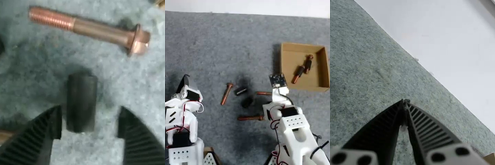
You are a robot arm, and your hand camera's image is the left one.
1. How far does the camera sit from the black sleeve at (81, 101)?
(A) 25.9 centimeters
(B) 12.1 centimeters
B
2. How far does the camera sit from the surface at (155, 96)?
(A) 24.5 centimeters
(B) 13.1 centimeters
B
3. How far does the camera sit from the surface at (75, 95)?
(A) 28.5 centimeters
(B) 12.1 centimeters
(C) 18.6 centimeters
B
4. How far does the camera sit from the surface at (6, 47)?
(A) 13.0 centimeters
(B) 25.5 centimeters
A
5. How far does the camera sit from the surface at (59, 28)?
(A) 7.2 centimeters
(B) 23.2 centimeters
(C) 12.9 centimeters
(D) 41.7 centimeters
C
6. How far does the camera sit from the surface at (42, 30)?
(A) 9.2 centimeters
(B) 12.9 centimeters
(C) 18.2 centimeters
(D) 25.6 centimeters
B
